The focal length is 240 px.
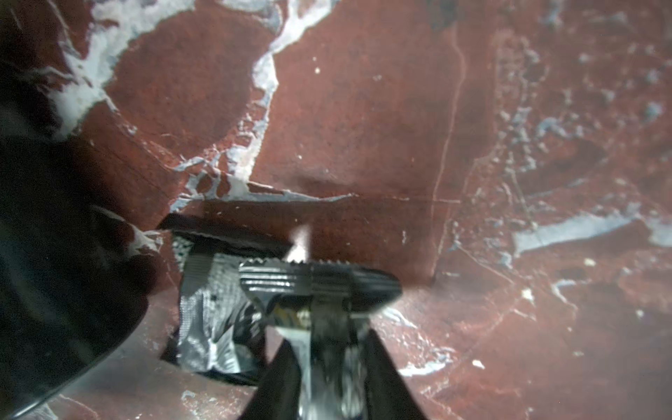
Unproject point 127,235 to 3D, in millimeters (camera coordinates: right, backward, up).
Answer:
(-110, -128, -15)

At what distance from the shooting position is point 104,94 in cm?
10.2

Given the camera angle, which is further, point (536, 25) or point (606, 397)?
point (606, 397)

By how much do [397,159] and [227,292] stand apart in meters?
0.079

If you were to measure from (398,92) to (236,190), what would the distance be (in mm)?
75

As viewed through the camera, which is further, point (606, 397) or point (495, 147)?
point (606, 397)

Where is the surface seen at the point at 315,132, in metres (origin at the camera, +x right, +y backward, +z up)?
(-0.005, -0.089, 0.026)

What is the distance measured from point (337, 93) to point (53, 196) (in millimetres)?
129

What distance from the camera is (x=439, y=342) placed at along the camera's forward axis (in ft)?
0.359

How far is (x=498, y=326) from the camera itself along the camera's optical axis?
101 millimetres

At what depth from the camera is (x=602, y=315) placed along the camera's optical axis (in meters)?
0.090

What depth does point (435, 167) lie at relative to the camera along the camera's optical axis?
8.5 centimetres

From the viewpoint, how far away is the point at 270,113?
0.296 ft

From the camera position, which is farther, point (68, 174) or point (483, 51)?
point (68, 174)

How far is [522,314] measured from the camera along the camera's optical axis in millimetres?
97

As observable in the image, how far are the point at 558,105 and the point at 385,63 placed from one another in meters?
0.054

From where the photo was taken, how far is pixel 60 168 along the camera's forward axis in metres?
0.109

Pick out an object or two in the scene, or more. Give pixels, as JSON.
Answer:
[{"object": "black packet", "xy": [316, 287]}]
